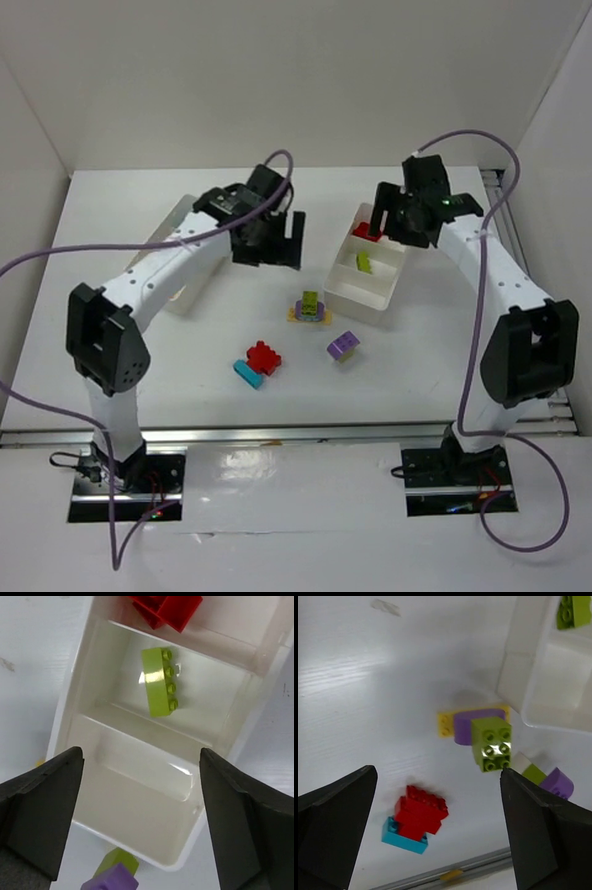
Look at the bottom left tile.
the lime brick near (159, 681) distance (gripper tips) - 12.0 centimetres
